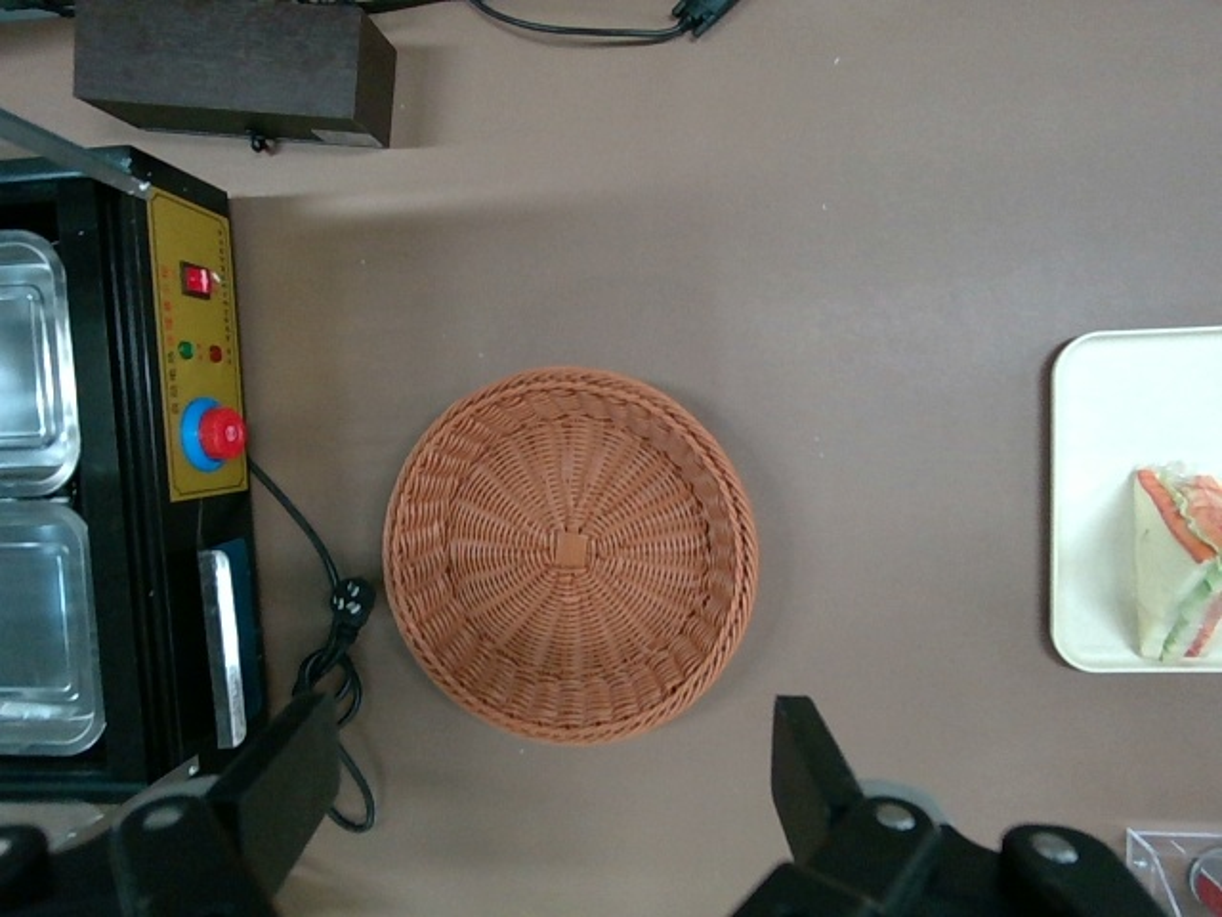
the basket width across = 11.4 in
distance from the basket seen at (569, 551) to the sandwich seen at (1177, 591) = 17.3 in
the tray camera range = 22.7 in
